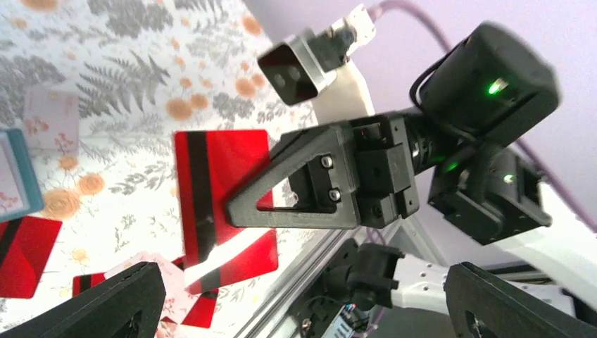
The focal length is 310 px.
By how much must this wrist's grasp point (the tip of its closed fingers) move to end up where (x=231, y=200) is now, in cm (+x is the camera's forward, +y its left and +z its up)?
(6.8, 3.8, 1.7)

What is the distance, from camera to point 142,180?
428 mm

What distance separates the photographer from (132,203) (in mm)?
411

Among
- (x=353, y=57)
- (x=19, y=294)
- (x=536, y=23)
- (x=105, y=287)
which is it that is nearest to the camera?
(x=105, y=287)

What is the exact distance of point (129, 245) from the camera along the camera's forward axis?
39.1 cm

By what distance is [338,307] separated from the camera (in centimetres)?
52.1

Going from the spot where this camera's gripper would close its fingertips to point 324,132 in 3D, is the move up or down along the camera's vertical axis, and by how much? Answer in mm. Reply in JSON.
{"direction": "up", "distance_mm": 55}

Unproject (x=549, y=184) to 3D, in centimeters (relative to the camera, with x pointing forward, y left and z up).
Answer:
(25.8, -21.4, -1.4)

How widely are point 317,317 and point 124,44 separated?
1.771 ft

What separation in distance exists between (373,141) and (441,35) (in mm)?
472

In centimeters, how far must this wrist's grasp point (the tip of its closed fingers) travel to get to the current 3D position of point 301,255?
45.6

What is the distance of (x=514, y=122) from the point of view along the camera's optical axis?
0.201m

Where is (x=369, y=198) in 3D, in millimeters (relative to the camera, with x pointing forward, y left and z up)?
(182, -41, -18)

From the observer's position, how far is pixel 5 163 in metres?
0.337

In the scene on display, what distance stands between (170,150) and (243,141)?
339 millimetres

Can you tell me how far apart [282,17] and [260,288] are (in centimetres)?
59.1

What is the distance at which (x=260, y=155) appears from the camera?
0.177 meters

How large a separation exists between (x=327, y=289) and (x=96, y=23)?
563mm

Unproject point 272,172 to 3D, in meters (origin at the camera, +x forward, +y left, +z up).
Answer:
(0.171, 0.016, -0.003)

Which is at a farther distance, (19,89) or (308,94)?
(19,89)

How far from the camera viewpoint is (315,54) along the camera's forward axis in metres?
0.188

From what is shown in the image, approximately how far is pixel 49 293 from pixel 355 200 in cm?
36.1

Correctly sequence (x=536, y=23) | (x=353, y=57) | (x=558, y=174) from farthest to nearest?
(x=353, y=57), (x=558, y=174), (x=536, y=23)

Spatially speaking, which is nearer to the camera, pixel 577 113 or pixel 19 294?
pixel 19 294

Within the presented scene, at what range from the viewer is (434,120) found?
22.1cm

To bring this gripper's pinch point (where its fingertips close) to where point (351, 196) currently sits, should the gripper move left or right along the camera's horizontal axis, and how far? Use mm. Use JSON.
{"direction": "right", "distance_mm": 30}

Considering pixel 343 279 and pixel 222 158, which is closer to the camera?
pixel 222 158
